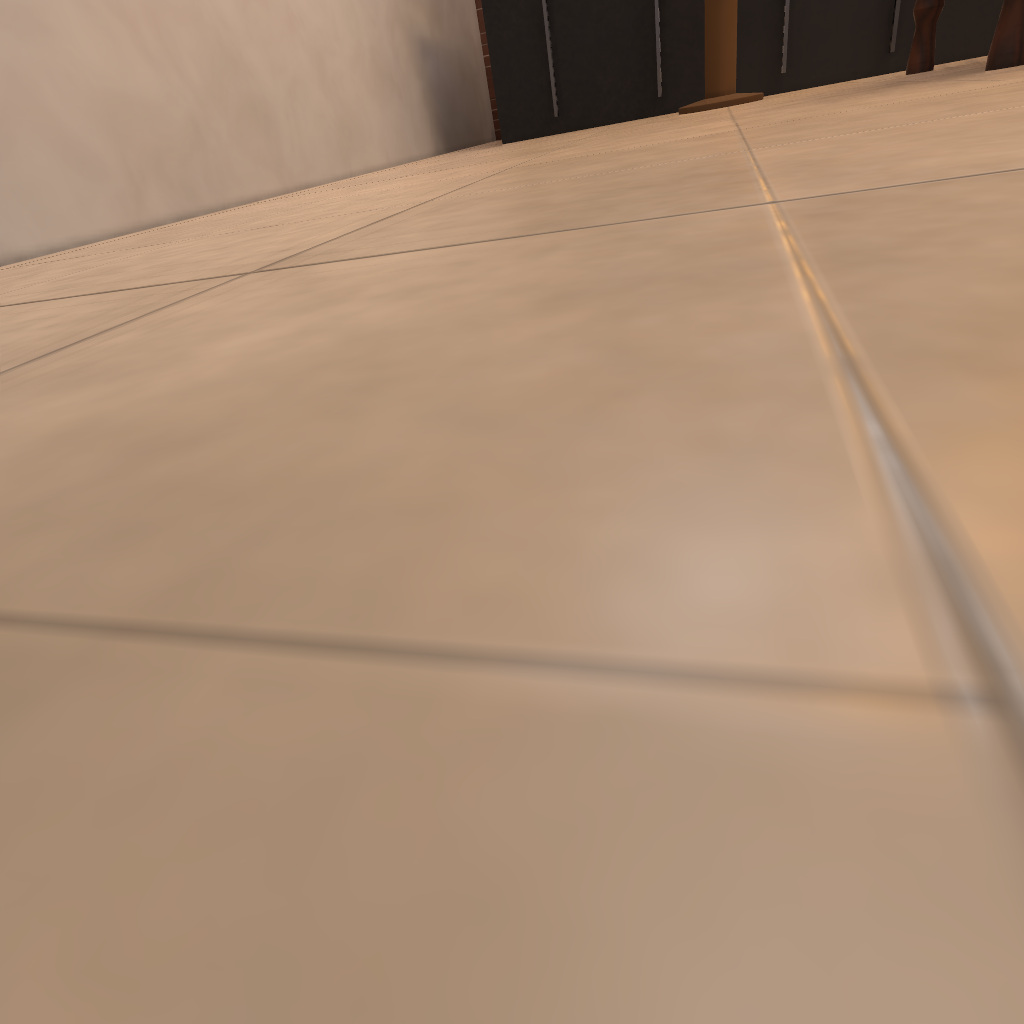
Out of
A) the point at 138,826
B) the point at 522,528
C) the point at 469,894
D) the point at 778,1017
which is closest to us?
the point at 778,1017

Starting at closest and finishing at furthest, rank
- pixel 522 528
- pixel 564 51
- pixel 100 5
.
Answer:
pixel 522 528 < pixel 100 5 < pixel 564 51

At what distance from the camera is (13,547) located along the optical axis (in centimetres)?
24.2

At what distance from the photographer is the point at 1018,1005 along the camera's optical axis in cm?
8.1

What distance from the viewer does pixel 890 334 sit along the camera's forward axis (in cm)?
27.9

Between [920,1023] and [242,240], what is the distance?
4.643 feet

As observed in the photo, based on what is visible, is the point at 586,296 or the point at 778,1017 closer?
the point at 778,1017

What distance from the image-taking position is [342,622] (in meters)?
0.170

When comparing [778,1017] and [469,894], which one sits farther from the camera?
[469,894]

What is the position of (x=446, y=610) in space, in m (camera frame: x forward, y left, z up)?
(0.167, 0.017, -0.026)

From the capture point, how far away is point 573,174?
4.177 ft

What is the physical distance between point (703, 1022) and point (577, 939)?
20mm

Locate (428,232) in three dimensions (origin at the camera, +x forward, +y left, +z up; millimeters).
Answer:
(858, 114, 380)

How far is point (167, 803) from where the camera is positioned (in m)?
0.129

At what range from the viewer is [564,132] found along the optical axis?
414.2cm

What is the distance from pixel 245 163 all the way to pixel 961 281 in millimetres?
3092

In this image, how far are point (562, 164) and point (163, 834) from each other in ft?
5.718

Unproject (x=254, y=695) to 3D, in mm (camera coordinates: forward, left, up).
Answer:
(152, 62, -44)

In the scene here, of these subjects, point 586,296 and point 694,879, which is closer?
point 694,879

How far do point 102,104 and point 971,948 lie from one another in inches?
111.29

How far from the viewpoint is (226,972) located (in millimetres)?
100

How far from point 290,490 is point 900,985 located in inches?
8.78

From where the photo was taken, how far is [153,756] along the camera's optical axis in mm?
140
